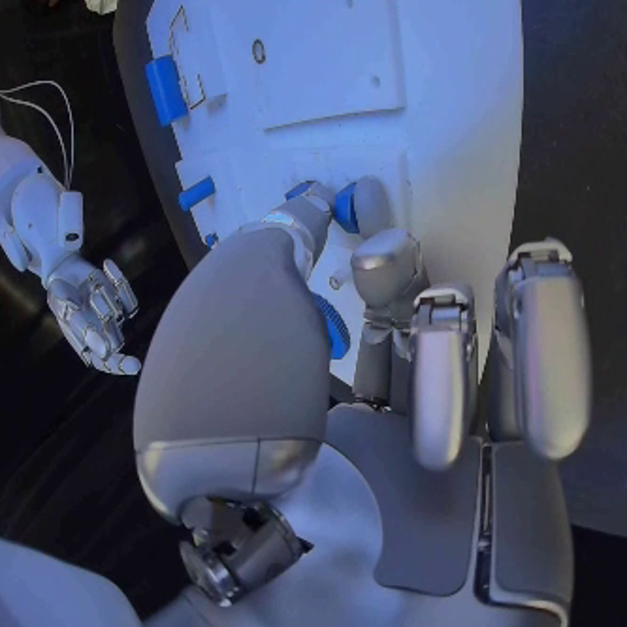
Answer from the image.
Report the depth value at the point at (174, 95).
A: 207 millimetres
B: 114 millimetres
A
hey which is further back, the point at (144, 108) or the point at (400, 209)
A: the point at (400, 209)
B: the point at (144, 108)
B
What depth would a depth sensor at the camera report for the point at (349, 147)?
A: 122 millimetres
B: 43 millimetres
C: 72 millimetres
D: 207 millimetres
A
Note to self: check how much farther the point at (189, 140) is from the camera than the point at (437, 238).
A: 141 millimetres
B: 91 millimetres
A
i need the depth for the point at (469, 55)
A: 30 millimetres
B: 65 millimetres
B
